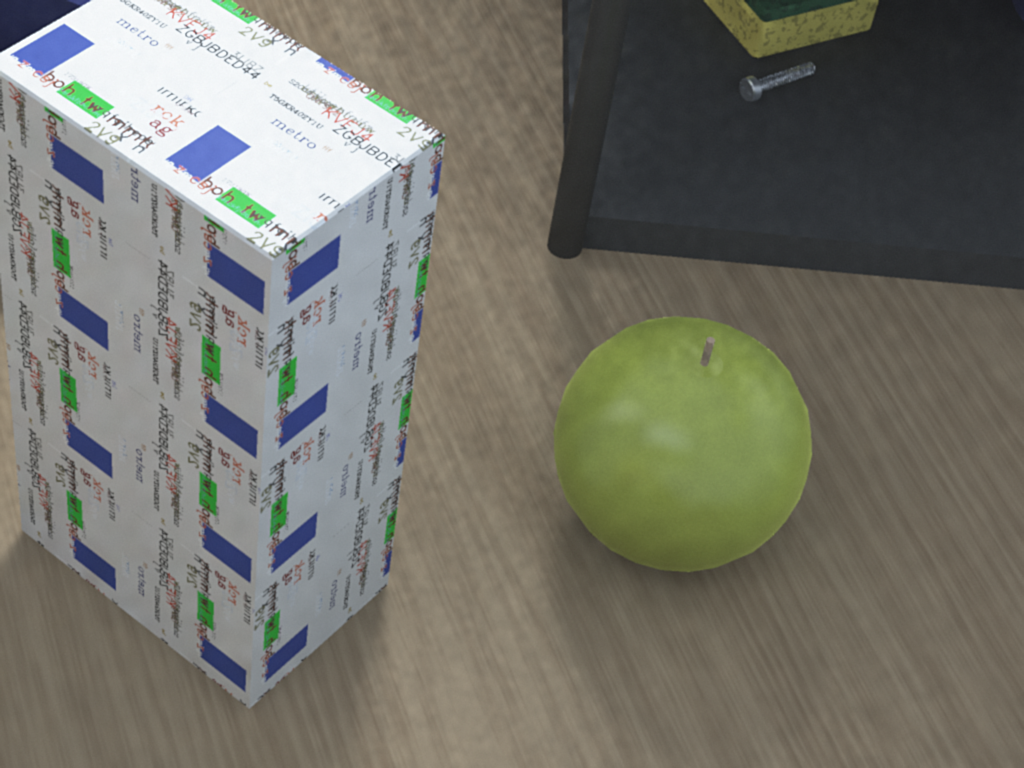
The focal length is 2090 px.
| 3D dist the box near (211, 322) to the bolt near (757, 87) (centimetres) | 34.8 |
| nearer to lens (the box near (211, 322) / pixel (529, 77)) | box near (211, 322) |
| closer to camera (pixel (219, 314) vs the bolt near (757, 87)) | pixel (219, 314) |
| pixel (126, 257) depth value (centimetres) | 51.6 |
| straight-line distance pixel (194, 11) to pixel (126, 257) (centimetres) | 6.7 |
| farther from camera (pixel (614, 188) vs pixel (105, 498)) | pixel (614, 188) |
